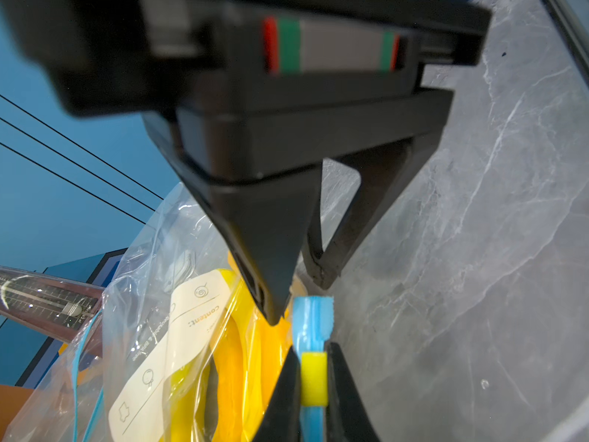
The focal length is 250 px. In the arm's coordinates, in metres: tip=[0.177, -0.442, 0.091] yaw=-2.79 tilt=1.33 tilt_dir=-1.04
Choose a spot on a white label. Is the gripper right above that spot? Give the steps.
White label: at (201, 297)
Where the gripper would land: (397, 397)
Offset right in the image ≈ -0.110 m
Offset up in the image ≈ 0.062 m
Image right, in the arm's axes = (cos(yaw), sin(yaw)) = (cos(-2.79), sin(-2.79)) = (-0.939, -0.344)
Image up, in the arm's axes = (-sin(yaw), cos(yaw)) = (0.344, -0.939)
Move = offset right × image right + offset up × image up = -0.110 × (-0.939, -0.344) + 0.062 × (0.344, -0.939) = (0.125, -0.020) m
Goal = tip + move = (0.177, -0.442) + (0.125, -0.020) = (0.302, -0.462) m
Distance to move = √(0.125² + (-0.020)²) = 0.127 m
Lined up (within 0.02 m)? 0.127 ≥ 0.02, so no
